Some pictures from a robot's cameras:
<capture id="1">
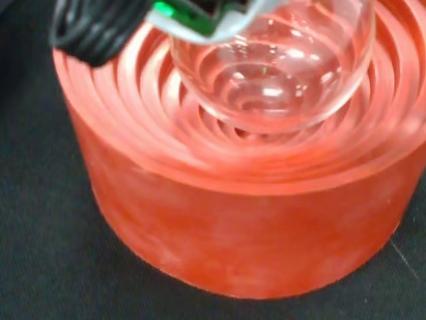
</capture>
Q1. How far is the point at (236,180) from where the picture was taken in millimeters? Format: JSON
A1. {"answer_mm": 124}

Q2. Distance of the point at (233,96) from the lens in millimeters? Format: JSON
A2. {"answer_mm": 141}

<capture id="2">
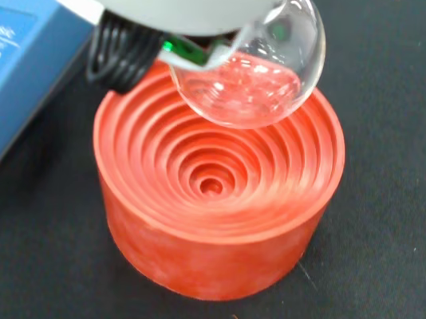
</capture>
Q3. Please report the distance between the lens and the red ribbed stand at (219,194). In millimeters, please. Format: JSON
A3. {"answer_mm": 204}

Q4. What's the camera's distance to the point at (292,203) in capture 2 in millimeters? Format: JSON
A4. {"answer_mm": 176}

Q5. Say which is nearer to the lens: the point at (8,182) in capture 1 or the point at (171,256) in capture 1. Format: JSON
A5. {"answer": "point at (171,256) in capture 1"}

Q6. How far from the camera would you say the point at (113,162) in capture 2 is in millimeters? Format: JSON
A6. {"answer_mm": 177}

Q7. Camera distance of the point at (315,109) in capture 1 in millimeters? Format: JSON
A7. {"answer_mm": 141}

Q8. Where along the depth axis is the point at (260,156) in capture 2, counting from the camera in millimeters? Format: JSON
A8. {"answer_mm": 205}

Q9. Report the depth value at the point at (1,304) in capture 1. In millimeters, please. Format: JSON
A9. {"answer_mm": 159}

